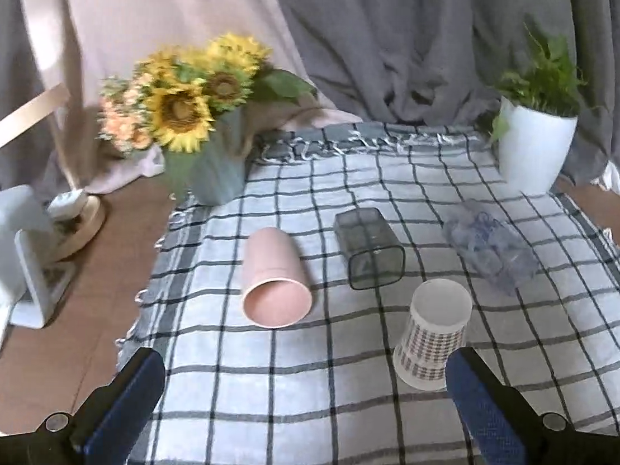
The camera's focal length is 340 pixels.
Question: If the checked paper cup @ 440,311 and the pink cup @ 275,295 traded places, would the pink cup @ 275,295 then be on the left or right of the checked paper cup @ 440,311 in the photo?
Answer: Right.

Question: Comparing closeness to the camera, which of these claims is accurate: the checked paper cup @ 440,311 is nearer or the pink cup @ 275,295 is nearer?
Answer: The checked paper cup is nearer.

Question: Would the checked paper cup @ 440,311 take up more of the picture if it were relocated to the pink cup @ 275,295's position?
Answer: No.

